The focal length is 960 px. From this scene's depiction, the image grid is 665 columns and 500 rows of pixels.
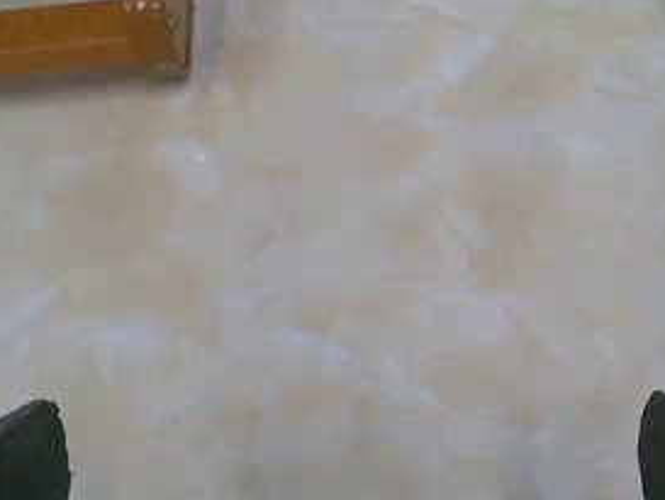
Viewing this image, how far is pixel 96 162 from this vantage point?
0.914 ft

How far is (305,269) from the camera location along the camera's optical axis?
0.25 metres

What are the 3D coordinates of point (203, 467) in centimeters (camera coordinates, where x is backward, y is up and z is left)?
(-22.6, -5.2, 3.0)

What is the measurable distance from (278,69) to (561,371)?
126 millimetres

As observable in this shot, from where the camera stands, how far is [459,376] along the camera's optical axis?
9.13 inches

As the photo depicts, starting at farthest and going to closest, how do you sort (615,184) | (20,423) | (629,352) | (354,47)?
(354,47) → (615,184) → (629,352) → (20,423)

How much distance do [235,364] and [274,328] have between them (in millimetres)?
14

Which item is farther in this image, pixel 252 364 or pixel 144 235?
pixel 144 235

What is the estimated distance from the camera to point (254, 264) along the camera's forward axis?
0.26m

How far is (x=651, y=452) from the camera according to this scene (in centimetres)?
14.3

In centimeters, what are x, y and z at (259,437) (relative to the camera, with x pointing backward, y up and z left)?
(-22.8, -4.5, 1.7)

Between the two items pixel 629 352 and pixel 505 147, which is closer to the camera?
pixel 629 352

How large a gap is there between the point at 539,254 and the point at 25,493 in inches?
6.13

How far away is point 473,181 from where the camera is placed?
0.862 ft

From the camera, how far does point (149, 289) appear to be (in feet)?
0.83

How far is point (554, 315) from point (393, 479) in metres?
0.06

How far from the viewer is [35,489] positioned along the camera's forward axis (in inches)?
5.27

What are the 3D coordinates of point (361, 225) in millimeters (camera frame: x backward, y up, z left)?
(-258, 6, -8)

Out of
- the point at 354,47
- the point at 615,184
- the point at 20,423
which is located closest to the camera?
the point at 20,423

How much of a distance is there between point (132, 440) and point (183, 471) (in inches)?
0.62

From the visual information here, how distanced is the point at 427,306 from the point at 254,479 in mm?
61

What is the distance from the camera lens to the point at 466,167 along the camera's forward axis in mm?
266
